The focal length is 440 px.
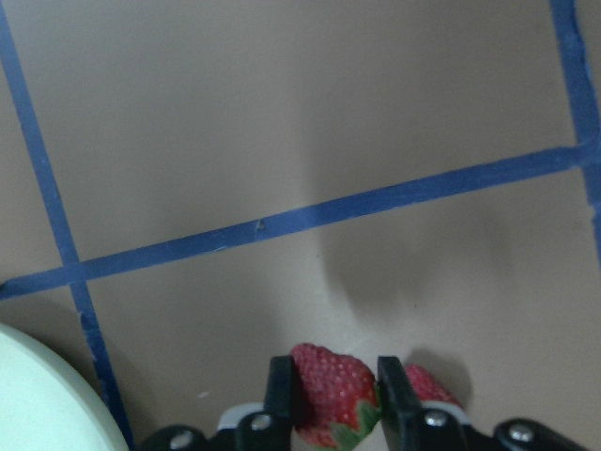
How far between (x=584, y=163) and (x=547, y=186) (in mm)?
16

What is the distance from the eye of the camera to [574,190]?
172 millimetres

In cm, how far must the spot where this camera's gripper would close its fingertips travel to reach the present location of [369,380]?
2.2

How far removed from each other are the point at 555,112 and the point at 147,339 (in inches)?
8.12

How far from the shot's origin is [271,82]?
187 millimetres

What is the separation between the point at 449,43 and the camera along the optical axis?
17.2 centimetres

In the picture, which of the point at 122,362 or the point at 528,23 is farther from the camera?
the point at 122,362

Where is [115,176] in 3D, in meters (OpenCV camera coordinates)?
(-0.088, -0.024, 0.206)

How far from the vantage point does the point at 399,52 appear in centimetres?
17.6

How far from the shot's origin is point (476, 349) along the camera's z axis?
0.188 m

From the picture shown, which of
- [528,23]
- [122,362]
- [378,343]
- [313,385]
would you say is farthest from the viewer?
[122,362]

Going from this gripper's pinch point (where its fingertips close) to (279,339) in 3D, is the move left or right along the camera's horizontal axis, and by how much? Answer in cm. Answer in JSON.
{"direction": "left", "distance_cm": 2.3}

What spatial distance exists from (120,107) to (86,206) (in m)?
0.050

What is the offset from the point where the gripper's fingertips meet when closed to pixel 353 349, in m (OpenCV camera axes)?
(0.011, -0.002, 0.037)

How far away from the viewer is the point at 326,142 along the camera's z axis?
186 mm

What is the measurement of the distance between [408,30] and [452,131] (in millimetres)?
44

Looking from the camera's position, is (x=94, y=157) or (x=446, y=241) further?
(x=94, y=157)

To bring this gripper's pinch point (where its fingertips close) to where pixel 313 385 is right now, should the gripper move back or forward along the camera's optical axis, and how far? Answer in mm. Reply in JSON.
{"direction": "back", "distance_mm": 19}

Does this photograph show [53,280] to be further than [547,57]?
Yes

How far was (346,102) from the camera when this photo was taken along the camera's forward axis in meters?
0.182

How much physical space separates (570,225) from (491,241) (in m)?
0.030

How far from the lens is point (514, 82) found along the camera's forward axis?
17.0cm

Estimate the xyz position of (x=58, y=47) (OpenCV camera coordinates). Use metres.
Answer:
(-0.113, -0.083, 0.201)

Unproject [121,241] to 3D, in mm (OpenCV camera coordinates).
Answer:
(-87, 7, 210)

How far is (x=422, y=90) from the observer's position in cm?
17.7

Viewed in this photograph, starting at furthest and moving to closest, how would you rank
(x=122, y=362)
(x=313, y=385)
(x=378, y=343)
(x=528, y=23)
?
(x=122, y=362), (x=378, y=343), (x=528, y=23), (x=313, y=385)

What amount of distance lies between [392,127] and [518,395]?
0.127 m
